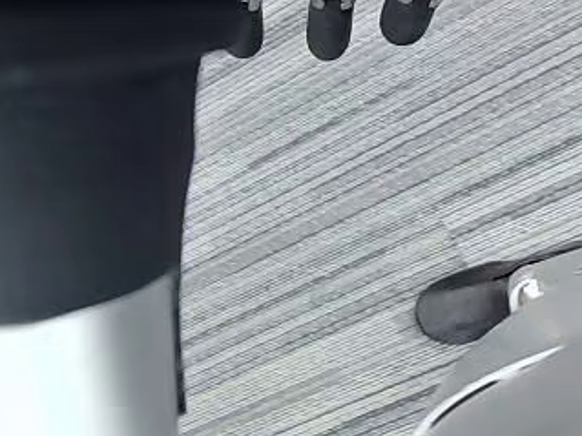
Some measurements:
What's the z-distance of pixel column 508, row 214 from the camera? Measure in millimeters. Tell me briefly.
Its depth is about 586 mm.

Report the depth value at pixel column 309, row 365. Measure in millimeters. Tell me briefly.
The camera is 626 mm from pixel column 309, row 365.

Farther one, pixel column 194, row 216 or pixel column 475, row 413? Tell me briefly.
Pixel column 194, row 216 is further away.

